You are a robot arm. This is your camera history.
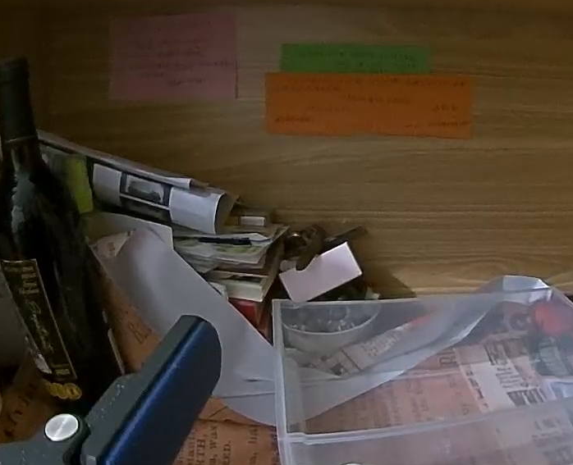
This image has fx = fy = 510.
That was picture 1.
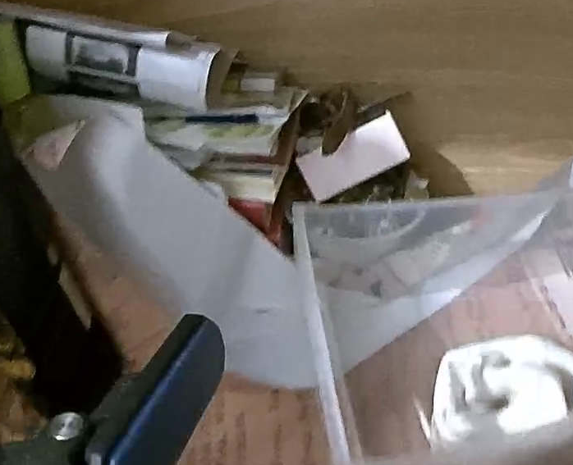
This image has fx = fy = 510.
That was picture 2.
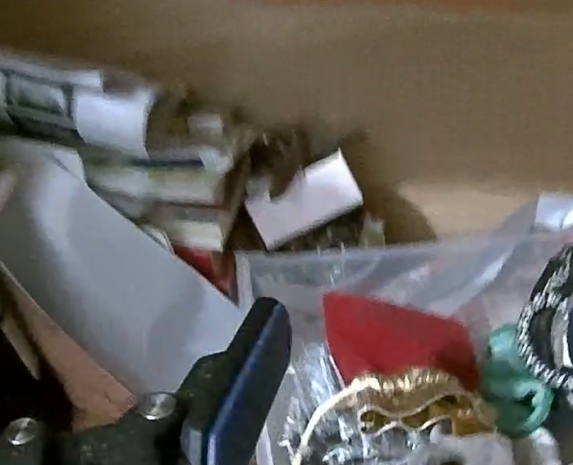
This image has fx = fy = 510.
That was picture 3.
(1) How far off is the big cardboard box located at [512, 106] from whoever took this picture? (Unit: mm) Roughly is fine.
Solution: 348
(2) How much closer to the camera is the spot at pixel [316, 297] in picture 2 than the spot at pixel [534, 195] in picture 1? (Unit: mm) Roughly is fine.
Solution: 255
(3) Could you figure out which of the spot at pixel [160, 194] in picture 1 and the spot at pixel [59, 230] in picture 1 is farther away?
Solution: spot at pixel [160, 194] in picture 1
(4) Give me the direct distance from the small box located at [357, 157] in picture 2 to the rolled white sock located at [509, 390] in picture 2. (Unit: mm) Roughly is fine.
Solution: 188
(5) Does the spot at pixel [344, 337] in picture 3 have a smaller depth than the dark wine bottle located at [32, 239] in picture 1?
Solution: Yep
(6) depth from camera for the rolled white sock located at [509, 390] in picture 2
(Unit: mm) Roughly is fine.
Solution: 190
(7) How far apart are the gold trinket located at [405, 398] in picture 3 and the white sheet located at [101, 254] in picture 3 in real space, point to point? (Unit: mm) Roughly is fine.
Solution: 173
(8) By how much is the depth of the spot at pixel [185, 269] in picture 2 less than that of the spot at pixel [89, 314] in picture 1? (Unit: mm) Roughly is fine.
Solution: 66
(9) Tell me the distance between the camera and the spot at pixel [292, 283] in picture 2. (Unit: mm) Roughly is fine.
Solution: 326
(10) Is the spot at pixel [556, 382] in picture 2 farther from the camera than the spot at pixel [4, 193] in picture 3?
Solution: Nope
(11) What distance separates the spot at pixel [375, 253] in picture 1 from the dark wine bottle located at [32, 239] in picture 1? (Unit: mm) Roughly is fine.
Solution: 342
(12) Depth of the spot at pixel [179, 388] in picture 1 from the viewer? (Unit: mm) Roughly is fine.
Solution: 96
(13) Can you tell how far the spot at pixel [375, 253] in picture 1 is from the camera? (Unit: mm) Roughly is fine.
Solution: 526
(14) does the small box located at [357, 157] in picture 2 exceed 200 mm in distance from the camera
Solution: Yep
